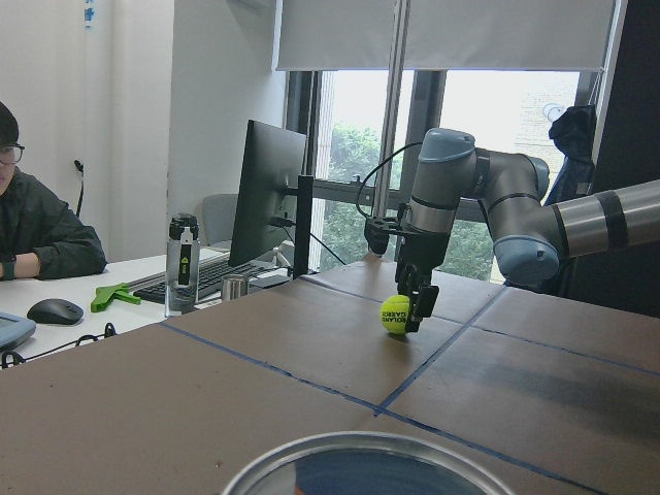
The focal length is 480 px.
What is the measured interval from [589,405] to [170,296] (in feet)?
2.60

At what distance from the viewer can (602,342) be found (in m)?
0.89

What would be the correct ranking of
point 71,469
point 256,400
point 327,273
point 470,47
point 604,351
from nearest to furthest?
1. point 71,469
2. point 256,400
3. point 604,351
4. point 327,273
5. point 470,47

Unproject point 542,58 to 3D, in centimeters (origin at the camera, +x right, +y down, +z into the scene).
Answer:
(99.7, -90.2, 224.7)

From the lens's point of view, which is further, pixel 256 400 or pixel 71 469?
pixel 256 400

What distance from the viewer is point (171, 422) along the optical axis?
19.94 inches

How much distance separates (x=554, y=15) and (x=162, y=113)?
6.137 feet

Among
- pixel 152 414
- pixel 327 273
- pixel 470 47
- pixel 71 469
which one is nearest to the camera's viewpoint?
pixel 71 469

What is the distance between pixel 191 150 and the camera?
7.764 ft

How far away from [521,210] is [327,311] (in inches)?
15.91

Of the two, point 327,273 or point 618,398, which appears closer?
point 618,398

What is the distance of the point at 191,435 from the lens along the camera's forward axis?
488 mm

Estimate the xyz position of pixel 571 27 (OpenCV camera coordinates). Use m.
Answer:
(1.100, -1.018, 2.179)

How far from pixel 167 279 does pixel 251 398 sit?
1.740 ft

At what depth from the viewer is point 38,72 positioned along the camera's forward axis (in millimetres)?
2360

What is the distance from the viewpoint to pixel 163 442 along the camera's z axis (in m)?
0.47

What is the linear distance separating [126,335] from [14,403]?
0.677 ft

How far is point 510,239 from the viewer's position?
0.63 metres

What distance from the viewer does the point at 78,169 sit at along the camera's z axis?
100.45 inches

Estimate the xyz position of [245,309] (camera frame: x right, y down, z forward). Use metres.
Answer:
(-0.154, 0.108, 0.873)

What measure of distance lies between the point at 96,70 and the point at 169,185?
0.68 meters

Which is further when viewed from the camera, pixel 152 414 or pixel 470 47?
pixel 470 47

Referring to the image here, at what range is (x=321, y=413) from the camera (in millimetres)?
554
